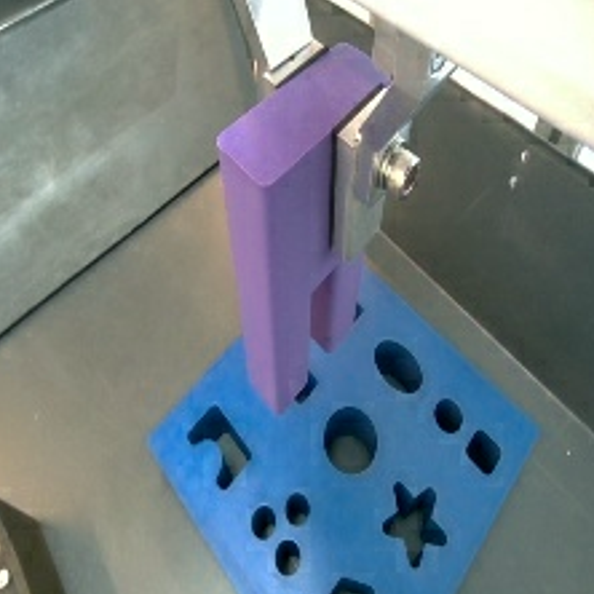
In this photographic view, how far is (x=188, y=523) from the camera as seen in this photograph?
1.207 ft

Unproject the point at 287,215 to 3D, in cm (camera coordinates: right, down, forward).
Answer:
(-0.3, -1.8, 12.2)

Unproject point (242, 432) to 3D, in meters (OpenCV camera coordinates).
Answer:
(-0.046, 0.084, 0.349)

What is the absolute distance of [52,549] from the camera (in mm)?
365

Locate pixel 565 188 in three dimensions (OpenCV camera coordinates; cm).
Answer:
(21.5, -6.5, 32.7)

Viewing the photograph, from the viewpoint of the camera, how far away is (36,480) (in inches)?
15.46

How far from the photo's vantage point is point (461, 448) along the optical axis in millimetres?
331

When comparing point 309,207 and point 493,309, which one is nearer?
point 309,207

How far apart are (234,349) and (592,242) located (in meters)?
0.31

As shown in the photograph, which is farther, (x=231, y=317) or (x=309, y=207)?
(x=231, y=317)

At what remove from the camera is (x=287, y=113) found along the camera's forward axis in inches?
4.75

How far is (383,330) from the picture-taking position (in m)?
0.38

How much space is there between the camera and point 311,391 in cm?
36.1

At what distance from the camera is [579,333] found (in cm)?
35.8

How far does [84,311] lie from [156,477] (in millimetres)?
180

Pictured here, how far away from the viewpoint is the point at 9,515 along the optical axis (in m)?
0.33

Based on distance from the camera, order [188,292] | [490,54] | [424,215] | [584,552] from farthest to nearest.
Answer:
[188,292] → [424,215] → [584,552] → [490,54]

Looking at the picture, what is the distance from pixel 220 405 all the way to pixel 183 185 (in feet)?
0.89

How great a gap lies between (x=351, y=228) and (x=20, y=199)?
1.764 ft

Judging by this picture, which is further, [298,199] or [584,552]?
[584,552]

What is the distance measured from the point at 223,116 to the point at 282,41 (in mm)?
472

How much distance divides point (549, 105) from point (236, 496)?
309mm

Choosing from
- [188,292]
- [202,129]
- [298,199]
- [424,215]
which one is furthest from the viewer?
[202,129]
